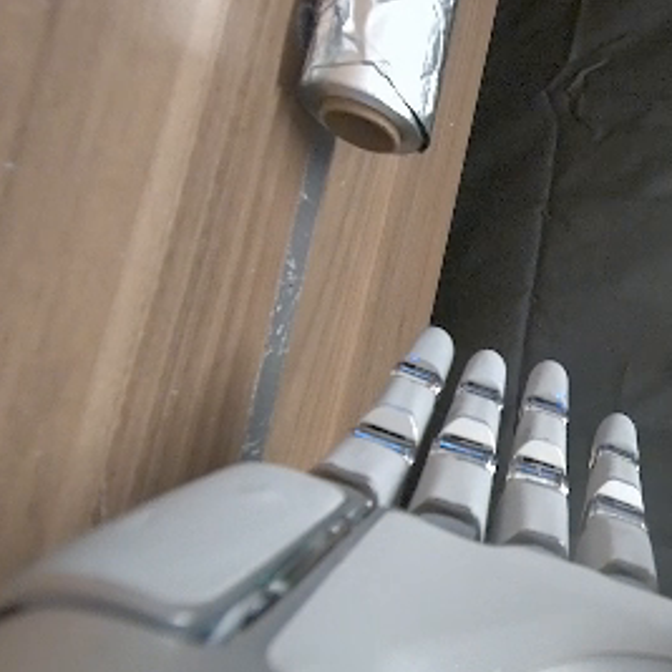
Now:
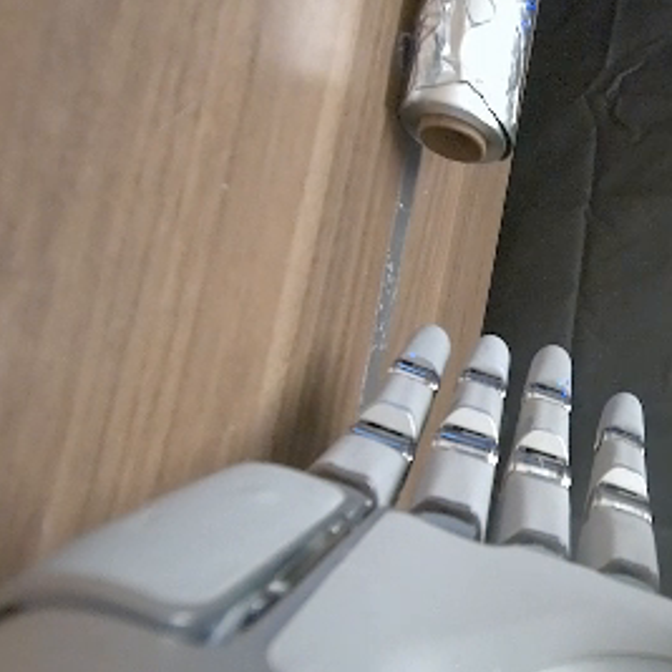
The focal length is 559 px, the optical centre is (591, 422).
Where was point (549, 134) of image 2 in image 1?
[508, 129]
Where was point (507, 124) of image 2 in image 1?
[422, 113]
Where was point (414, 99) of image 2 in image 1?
[311, 78]
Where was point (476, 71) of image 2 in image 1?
[384, 52]
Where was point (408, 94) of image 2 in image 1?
[306, 72]
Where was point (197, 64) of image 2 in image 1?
out of view
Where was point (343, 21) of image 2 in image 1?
out of view
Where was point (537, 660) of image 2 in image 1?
on the gripper
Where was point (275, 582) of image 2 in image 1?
on the gripper
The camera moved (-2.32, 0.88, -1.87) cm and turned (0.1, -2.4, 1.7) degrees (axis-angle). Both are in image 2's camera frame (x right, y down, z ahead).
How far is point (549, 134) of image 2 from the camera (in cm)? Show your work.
Match in image 1: (508, 129)
Lens distortion: small, but non-square pixels can throw off triangulation
Depth by eye ≈ 56.2 cm
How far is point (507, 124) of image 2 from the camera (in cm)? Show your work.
Match in image 1: (422, 113)
Lens distortion: small, but non-square pixels can throw off triangulation
Depth by eye ≈ 23.0 cm
